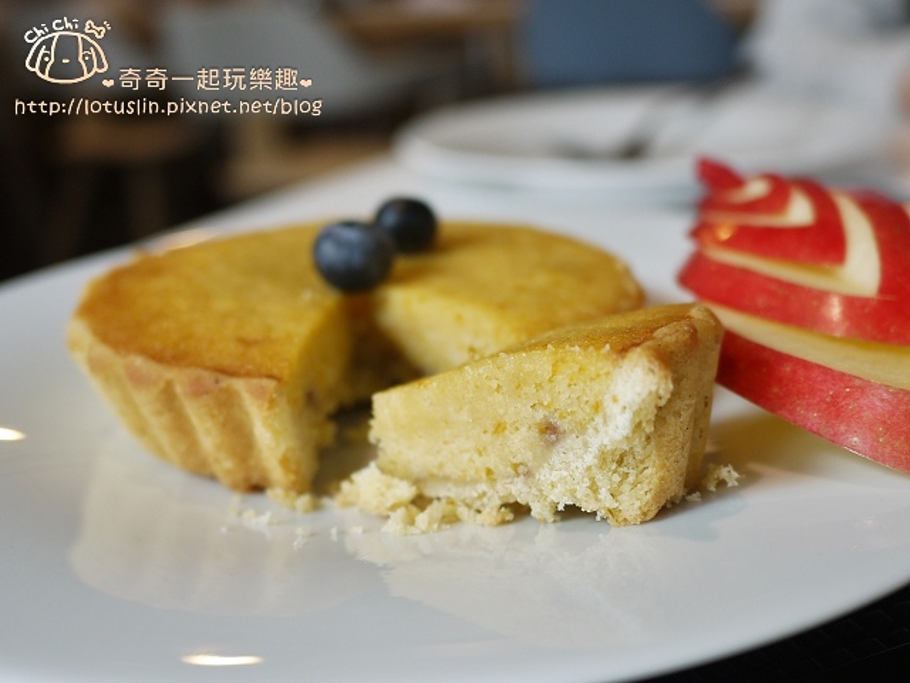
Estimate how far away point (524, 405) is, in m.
0.100
